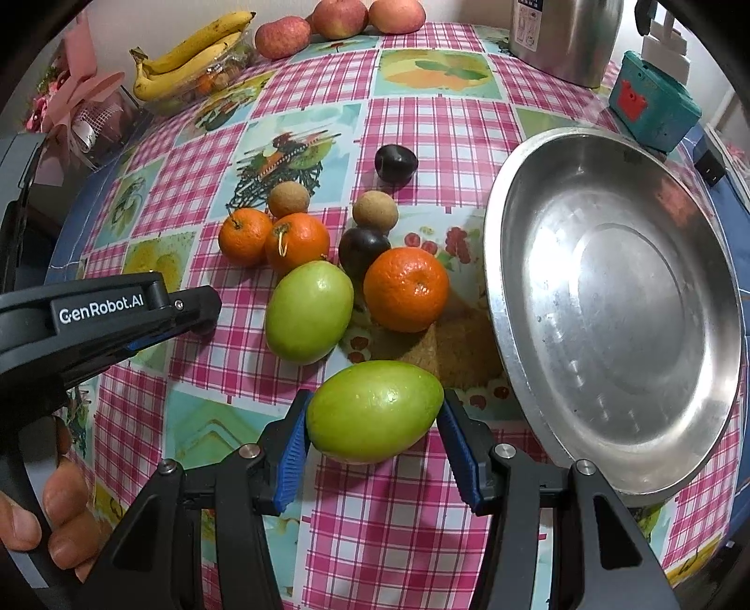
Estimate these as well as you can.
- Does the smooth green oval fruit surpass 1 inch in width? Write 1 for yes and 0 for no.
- 1
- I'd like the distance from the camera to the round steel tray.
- Close to 5.3 inches.
